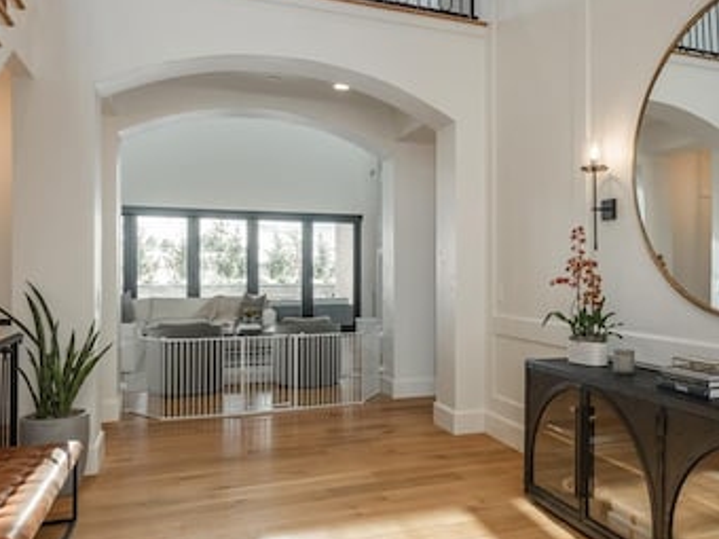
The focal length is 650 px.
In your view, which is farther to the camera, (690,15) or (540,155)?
(540,155)

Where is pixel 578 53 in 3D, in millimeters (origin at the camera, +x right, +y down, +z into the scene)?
(1341, -1319, 3794)

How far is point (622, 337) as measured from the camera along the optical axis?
336cm

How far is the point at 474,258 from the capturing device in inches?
193

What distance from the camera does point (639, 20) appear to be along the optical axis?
326 cm

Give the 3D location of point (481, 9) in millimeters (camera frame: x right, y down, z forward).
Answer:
(989, -2090, 5094)

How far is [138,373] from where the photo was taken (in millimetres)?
6638

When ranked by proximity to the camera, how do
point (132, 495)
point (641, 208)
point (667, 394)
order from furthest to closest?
point (132, 495) → point (641, 208) → point (667, 394)

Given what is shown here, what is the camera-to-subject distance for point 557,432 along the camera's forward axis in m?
3.23

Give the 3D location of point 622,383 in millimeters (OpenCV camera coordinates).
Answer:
(1180, 511, 2771)

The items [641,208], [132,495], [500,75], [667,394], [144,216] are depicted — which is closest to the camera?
[667,394]

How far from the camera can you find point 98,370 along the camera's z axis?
471 cm

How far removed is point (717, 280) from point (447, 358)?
100 inches

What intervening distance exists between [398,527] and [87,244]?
8.15 ft

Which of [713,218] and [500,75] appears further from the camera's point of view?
[500,75]

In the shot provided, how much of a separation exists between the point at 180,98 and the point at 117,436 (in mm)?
2812

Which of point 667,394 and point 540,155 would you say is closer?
point 667,394

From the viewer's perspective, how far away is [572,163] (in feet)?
12.7

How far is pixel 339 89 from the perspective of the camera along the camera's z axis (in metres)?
6.03

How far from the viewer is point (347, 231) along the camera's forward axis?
466 inches

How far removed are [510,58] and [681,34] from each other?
72.9 inches

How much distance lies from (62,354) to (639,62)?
367cm

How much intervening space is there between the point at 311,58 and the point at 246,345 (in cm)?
273
